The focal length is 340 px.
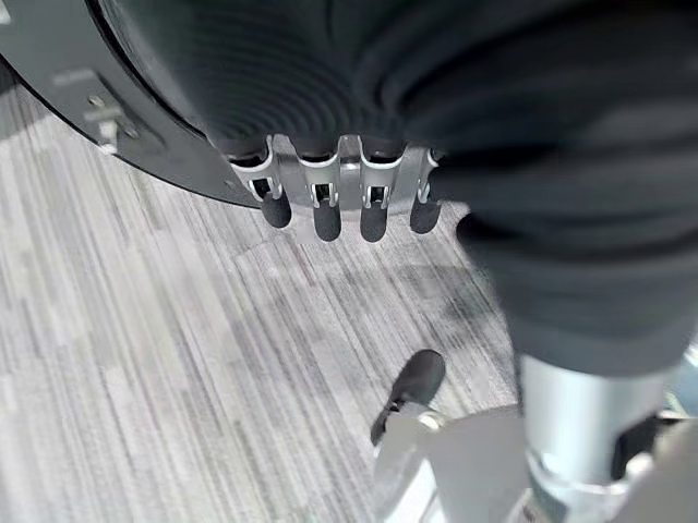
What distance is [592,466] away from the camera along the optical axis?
75 mm

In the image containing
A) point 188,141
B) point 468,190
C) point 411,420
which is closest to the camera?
point 468,190

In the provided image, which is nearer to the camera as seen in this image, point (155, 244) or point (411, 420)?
point (411, 420)

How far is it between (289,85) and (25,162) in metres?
0.920

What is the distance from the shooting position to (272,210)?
16.6cm

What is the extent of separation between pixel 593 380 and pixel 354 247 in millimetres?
547

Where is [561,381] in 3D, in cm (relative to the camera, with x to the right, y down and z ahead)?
(4.1, 2.0, 6.8)

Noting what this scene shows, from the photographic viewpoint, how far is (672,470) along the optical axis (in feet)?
0.349

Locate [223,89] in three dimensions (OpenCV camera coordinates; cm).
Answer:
(-2.7, -3.9, 6.9)

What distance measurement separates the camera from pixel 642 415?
0.063 m

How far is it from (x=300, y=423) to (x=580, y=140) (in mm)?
582

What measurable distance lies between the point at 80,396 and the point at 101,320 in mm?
133

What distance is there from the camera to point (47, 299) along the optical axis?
2.043 feet

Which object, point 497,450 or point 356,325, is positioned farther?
point 356,325

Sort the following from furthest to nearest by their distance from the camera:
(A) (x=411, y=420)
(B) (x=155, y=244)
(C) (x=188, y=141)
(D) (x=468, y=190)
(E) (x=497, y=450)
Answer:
(B) (x=155, y=244), (A) (x=411, y=420), (C) (x=188, y=141), (E) (x=497, y=450), (D) (x=468, y=190)

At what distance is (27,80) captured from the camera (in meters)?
0.194

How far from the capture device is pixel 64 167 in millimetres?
672

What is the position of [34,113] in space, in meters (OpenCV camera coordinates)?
(-0.672, -0.348, 0.700)

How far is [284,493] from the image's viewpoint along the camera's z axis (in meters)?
0.539

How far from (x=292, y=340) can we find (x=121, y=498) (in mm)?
377

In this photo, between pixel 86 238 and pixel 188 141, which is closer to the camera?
pixel 188 141

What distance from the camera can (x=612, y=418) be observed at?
2.56 inches

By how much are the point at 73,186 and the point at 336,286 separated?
55.5cm
